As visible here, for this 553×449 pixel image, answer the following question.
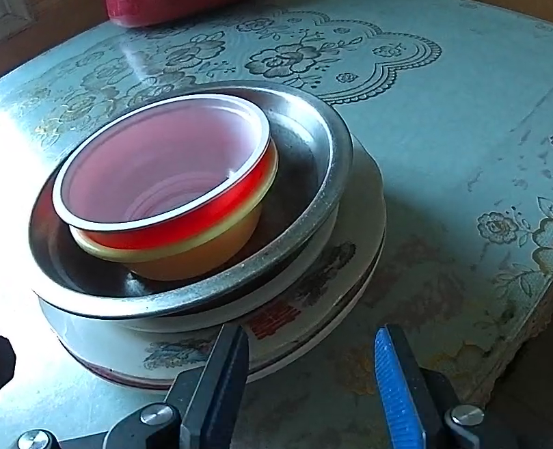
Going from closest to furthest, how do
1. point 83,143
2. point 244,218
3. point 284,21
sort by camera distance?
point 244,218 → point 83,143 → point 284,21

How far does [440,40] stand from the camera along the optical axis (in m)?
0.43

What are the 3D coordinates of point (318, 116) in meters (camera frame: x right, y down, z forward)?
(0.021, -0.054, 0.205)

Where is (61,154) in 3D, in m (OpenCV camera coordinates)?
(-0.221, -0.070, 0.389)

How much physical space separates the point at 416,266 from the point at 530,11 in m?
1.25

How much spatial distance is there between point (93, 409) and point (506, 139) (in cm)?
33.3

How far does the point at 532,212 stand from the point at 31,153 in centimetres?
47.7

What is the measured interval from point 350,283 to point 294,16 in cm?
50.7

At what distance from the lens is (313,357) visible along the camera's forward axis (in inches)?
7.76

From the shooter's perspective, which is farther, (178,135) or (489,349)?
(178,135)

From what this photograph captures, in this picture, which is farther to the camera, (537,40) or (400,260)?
(537,40)

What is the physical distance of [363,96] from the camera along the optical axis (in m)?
0.36

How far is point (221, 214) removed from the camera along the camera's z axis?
165mm

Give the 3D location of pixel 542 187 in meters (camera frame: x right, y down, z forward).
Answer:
(0.181, -0.025, 0.246)

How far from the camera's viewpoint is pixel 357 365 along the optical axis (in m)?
0.19

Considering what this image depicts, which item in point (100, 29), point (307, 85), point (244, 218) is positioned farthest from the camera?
point (100, 29)

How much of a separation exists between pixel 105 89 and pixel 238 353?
0.48 meters

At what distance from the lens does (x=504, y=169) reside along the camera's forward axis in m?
0.27

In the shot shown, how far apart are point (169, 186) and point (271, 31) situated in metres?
0.37

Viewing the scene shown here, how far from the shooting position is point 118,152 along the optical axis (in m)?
0.23

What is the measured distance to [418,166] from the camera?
11.09 inches

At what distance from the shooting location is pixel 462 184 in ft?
0.86
